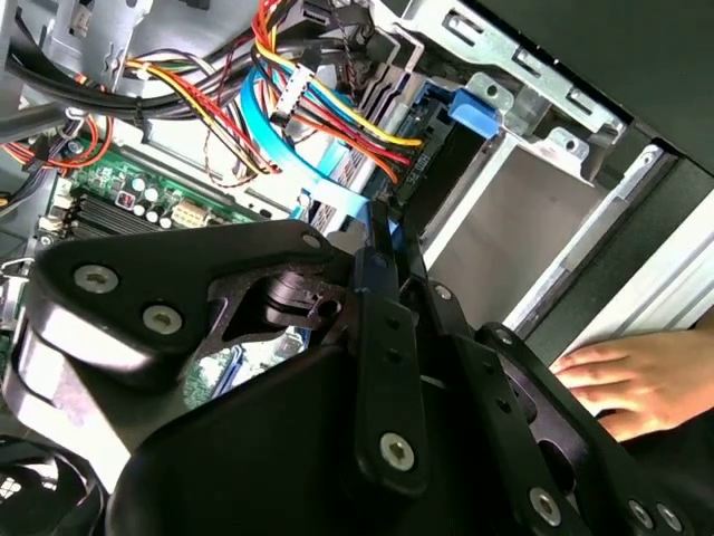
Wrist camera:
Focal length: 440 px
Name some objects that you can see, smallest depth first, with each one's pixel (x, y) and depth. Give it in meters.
white connector: [297, 85]; 0.135 m
colored wire bundle: [322, 109]; 0.146 m
black cable: [27, 61]; 0.184 m
colored wire bundle: [227, 130]; 0.224 m
colored wire bundle: [22, 154]; 0.243 m
black cable: [350, 69]; 0.244 m
colored wire bundle: [39, 176]; 0.278 m
green circuit board: [114, 173]; 0.290 m
green circuit board: [201, 382]; 0.374 m

